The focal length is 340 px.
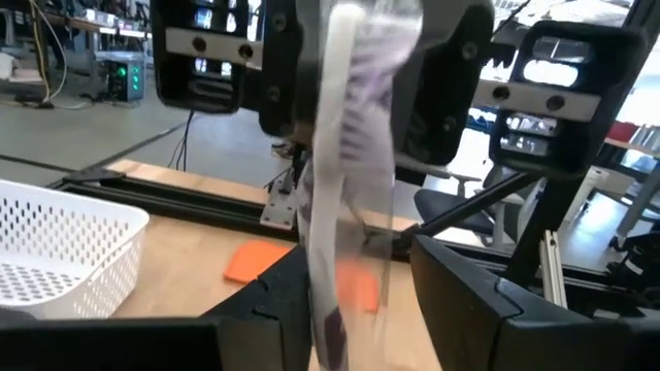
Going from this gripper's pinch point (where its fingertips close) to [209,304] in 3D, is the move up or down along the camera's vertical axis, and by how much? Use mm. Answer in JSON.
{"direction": "down", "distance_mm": 107}

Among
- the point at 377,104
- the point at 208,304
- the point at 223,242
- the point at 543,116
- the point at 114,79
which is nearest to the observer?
the point at 377,104

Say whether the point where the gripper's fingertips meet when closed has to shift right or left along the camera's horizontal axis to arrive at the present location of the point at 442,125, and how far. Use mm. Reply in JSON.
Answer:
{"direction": "right", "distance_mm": 29}

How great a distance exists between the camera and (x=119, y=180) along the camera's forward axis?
53.3 centimetres

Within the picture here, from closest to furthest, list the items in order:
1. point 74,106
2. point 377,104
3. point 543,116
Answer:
point 377,104 → point 543,116 → point 74,106

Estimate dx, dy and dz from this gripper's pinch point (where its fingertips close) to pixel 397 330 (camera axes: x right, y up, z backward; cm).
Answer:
(6.6, -14.7, -28.2)

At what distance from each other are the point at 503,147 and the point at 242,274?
1.163 feet

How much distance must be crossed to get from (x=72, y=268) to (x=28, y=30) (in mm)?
4701

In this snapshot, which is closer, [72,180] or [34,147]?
[72,180]

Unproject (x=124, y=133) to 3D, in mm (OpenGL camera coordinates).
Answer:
(-1984, 528, -3151)

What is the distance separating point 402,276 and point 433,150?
16.08 inches

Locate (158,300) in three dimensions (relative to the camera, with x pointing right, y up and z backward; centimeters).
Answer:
(-18.4, -11.8, -35.0)

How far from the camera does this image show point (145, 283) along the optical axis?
1.204 ft

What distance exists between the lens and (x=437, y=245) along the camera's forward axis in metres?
0.096

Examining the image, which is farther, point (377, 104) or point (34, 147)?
point (34, 147)

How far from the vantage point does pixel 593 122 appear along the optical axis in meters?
0.123

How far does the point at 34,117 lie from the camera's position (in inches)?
118.15

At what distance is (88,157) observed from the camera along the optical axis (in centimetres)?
252.7

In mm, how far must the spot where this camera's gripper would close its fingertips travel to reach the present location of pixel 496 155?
69

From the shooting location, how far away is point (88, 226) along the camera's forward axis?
0.348m

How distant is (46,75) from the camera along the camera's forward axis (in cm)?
350.8

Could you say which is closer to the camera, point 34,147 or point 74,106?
point 34,147

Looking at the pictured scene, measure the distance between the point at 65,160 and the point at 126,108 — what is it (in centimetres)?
170.3

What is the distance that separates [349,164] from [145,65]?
17.611 feet

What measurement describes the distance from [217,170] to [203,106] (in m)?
2.826

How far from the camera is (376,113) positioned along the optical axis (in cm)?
6.3

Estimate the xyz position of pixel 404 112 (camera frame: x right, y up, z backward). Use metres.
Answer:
(0.020, 0.022, -0.095)
